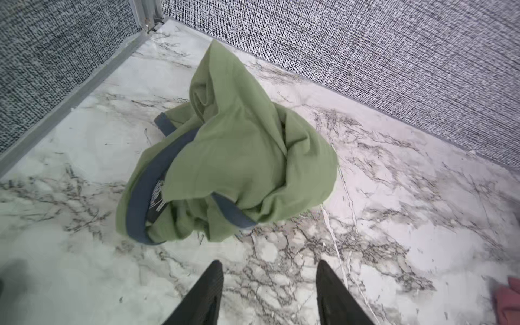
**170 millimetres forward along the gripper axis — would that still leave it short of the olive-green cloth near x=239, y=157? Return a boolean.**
false

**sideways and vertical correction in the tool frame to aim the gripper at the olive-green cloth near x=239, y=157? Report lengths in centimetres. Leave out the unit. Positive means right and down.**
-2.2, -2.6

